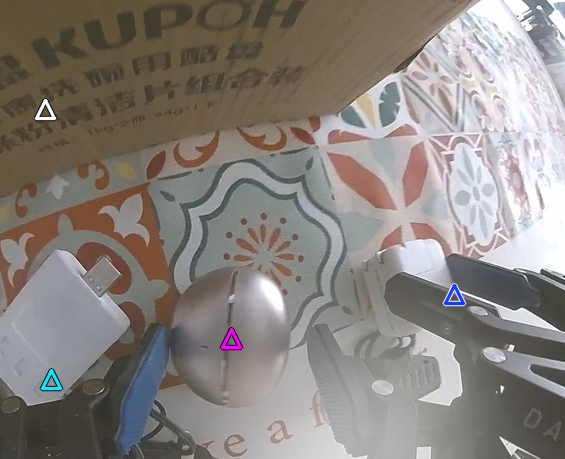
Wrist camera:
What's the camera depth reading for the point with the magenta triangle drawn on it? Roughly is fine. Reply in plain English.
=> 4 inches, roughly.
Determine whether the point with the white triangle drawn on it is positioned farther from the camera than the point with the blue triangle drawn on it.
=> no
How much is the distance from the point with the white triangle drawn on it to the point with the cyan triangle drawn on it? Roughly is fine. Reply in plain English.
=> Best guess: 4 inches.
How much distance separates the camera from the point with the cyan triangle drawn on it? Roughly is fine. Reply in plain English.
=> The camera is 4 inches from the point with the cyan triangle drawn on it.
